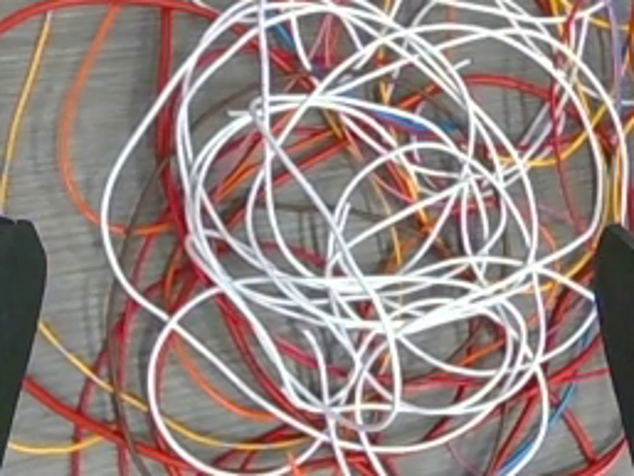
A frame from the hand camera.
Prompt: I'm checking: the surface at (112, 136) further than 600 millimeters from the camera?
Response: nope

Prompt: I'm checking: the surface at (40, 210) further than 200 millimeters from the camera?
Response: yep

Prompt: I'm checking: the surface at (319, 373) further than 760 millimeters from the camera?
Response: nope

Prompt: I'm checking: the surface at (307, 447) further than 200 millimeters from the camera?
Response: yep

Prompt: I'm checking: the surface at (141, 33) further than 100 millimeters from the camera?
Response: yep

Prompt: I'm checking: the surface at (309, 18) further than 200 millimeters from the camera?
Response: yep

